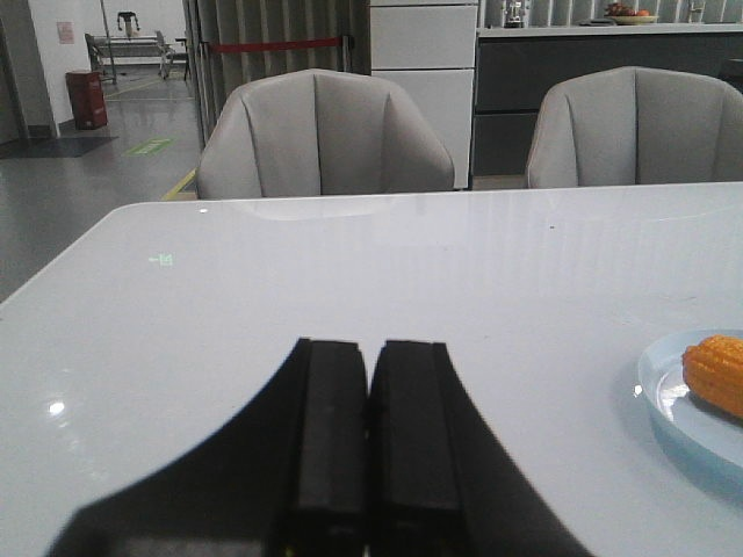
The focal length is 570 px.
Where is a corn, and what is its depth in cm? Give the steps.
Location: (713, 362)
Edge pixels: (712, 335), (712, 404)
Apparent size = 404 − 335 = 69 px
Actual size ≈ 4.9 cm
Depth = focal length × actual size / apparent size = 570 × 4.9 / 69 = 40.5 cm
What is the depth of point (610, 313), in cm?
52.7
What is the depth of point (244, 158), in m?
1.08
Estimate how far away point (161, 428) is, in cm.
39.4
